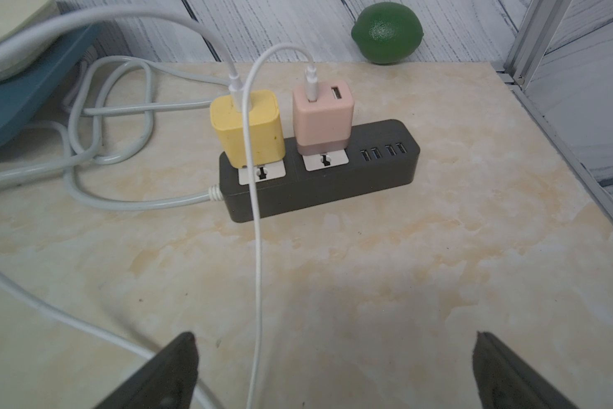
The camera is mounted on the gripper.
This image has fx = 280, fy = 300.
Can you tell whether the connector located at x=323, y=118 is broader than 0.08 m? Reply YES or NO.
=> NO
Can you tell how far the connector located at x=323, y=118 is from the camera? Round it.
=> The depth is 0.17 m.
